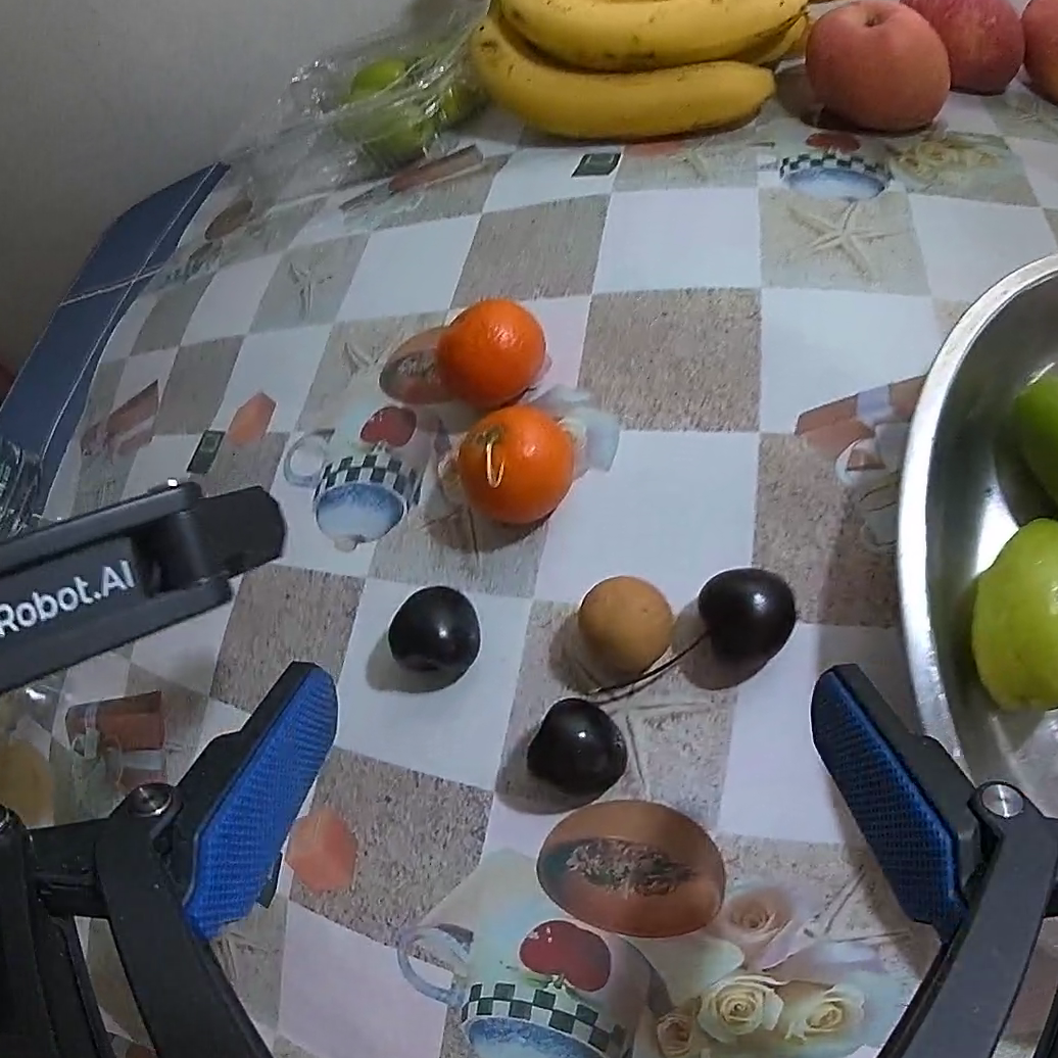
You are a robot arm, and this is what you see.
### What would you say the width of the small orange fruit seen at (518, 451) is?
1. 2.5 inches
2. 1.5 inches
2. 1.5 inches

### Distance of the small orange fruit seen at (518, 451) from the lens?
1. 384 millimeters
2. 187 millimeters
2. 187 millimeters

